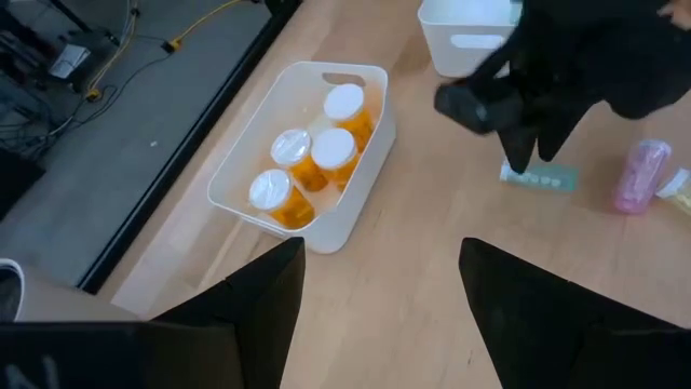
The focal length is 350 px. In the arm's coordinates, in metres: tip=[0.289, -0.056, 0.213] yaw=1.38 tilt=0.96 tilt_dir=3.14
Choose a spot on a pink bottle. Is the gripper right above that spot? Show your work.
Pink bottle: pixel (649, 157)
Spot straight below the gripper: (432, 365)
Error right in the image ≈ 0.206 m
Error up in the image ≈ 0.147 m
Image right, in the arm's axes = (cos(yaw), sin(yaw)) = (cos(1.38), sin(1.38)) = (0.190, 0.982)
Image up, in the arm's axes = (-sin(yaw), cos(yaw)) = (-0.982, 0.190)
Move = error right · image right + error up · image up = 0.206 · (0.190, 0.982) + 0.147 · (-0.982, 0.190) = (-0.105, 0.230) m
New position = tip + move = (0.289, -0.056) + (-0.105, 0.230) = (0.184, 0.174) m
Distance to move = √((-0.105)² + 0.230²) = 0.253 m
Lined up (within 0.02 m)? 0.253 ≥ 0.02, so no
